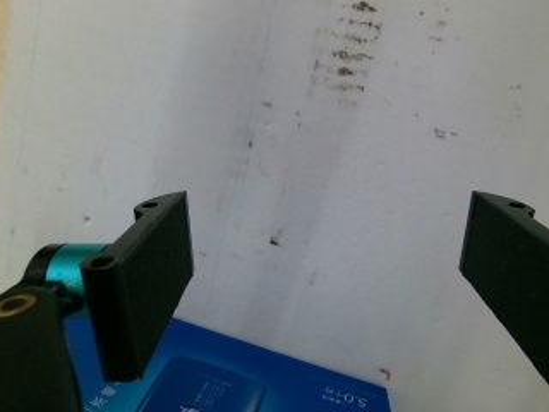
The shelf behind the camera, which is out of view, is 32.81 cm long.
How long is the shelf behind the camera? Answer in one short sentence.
The shelf behind the camera is 32.81 cm long.

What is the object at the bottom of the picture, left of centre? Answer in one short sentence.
It is a blue box or package with pale printing on it.

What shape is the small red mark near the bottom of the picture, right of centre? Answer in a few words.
Small and curved, like a hook

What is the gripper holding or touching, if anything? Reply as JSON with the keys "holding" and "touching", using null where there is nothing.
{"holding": null, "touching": null}

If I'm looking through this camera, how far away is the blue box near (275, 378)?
0.266 meters

